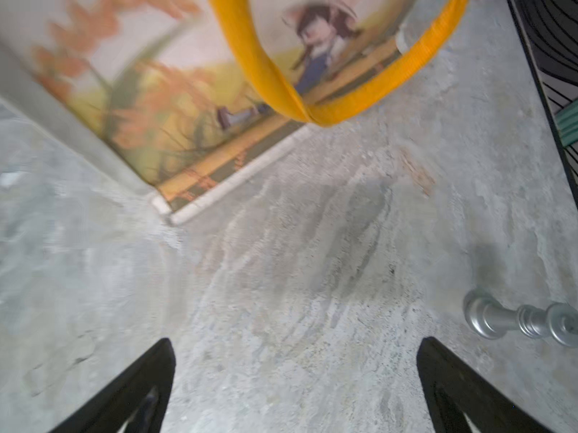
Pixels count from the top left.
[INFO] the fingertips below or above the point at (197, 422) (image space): above
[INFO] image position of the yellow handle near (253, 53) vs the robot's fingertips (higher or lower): higher
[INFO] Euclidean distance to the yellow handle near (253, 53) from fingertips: 0.12 m
